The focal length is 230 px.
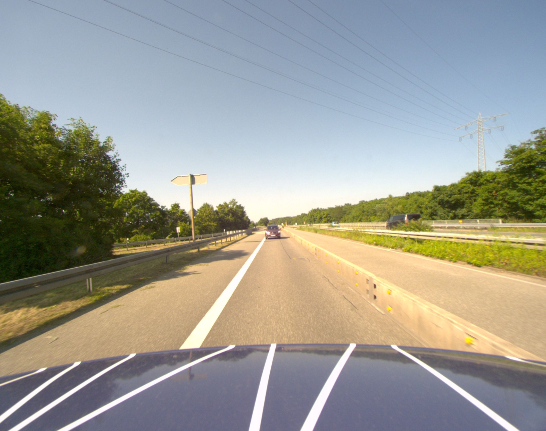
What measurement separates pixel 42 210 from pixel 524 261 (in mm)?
16385

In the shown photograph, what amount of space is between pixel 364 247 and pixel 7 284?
632 inches

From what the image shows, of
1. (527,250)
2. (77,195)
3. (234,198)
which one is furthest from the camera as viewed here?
(234,198)

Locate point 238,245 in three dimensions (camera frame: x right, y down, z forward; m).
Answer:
(-2.77, 2.47, 18.78)

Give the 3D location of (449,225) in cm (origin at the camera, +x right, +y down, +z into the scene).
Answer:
(2158, 124, 2856)

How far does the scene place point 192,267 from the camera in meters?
9.60

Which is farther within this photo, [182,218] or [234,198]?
[234,198]

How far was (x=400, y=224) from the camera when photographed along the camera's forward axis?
1540 centimetres

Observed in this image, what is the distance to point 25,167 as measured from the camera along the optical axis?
9.95 meters

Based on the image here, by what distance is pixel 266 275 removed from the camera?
298 inches

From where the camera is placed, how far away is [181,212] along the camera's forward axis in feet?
146

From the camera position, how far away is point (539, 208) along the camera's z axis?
863 inches

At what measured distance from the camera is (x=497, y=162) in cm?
2533

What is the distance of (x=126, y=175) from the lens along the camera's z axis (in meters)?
18.1

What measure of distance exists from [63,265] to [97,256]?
212cm

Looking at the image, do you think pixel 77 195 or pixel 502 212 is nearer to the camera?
pixel 77 195

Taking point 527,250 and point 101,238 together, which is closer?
point 527,250

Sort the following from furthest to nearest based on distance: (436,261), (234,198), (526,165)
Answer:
(234,198), (526,165), (436,261)

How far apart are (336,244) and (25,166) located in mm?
17082

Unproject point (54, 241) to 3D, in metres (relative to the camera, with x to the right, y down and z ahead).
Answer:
(-8.77, 1.04, 9.40)

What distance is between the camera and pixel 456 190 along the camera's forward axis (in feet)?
106

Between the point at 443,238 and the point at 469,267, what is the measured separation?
8.44ft

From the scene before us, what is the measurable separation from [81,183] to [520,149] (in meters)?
35.6
